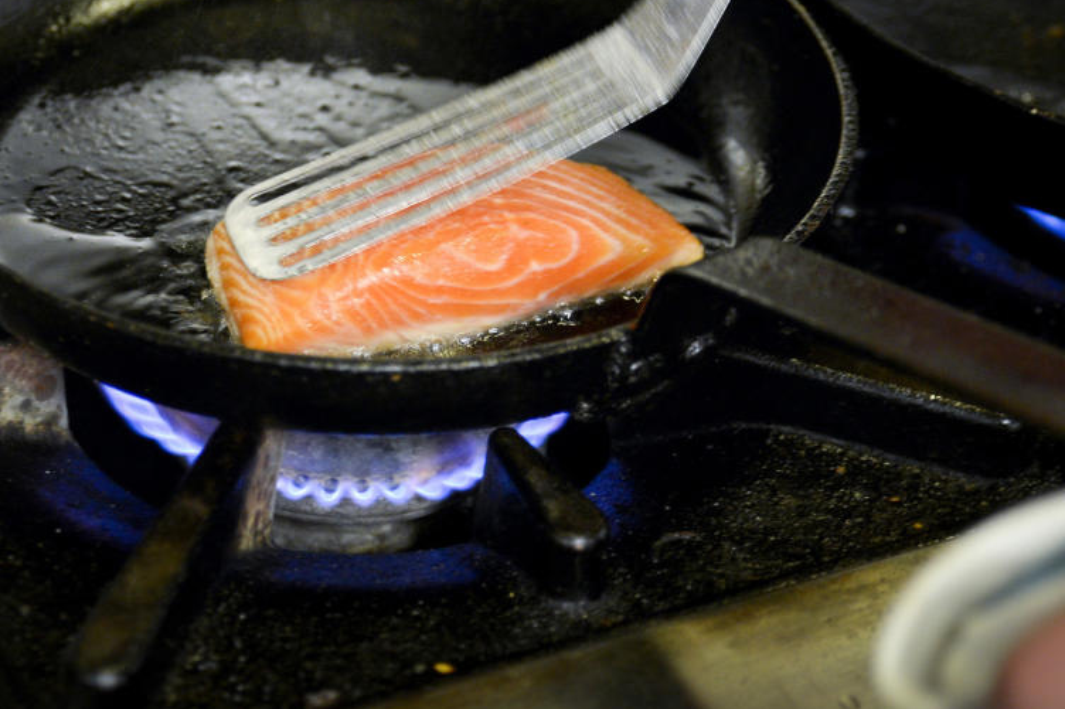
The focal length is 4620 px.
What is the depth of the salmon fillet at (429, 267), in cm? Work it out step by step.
Edge pixels: (223, 308), (686, 227)
Real size ≈ 11.7 cm
Size in pixels = √((686 − 223)² + (308 − 227)²) = 470 px
Depth = focal length × real size ÷ size in pixels = 4620 × 11.7 ÷ 470 = 115.0 cm
